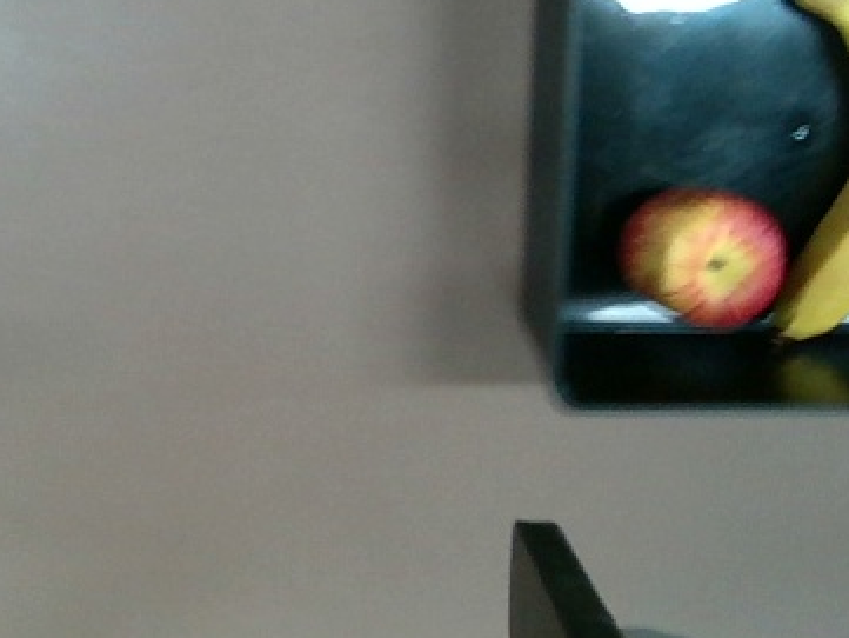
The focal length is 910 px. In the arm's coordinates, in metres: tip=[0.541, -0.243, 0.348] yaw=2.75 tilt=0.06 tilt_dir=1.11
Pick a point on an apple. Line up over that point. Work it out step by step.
Apple: pixel (702, 248)
Where the gripper would land: (283, 245)
Offset right in the picture ≈ 0.205 m
Offset up in the picture ≈ 0.006 m
Picture right, in the arm's axes = (cos(yaw), sin(yaw)) = (cos(2.75), sin(2.75)) = (-0.924, 0.382)
Picture up, in the arm's axes = (-sin(yaw), cos(yaw)) = (-0.382, -0.924)
Move = offset right × picture right + offset up × picture up = 0.205 × (-0.924, 0.382) + 0.006 × (-0.382, -0.924) = (-0.192, 0.073) m
Target = tip + move = (0.541, -0.243) + (-0.192, 0.073) = (0.349, -0.170) m
Distance to move = √((-0.192)² + 0.073²) = 0.205 m
Already lined up (within 0.02 m)? 0.205 ≥ 0.02, so no
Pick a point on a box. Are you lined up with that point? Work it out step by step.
Box: pixel (680, 71)
Where the gripper would land: (283, 245)
Offset right in the picture ≈ 0.219 m
Offset up in the picture ≈ 0.091 m
Picture right, in the arm's axes = (cos(yaw), sin(yaw)) = (cos(2.75), sin(2.75)) = (-0.924, 0.382)
Picture up, in the arm's axes = (-sin(yaw), cos(yaw)) = (-0.382, -0.924)
Move = offset right × picture right + offset up × picture up = 0.219 × (-0.924, 0.382) + 0.091 × (-0.382, -0.924) = (-0.237, 0.000) m
Target = tip + move = (0.541, -0.243) + (-0.237, 0.000) = (0.304, -0.243) m
Distance to move = √((-0.237)² + 0.000²) = 0.237 m
Lined up (within 0.02 m)? 0.237 ≥ 0.02, so no
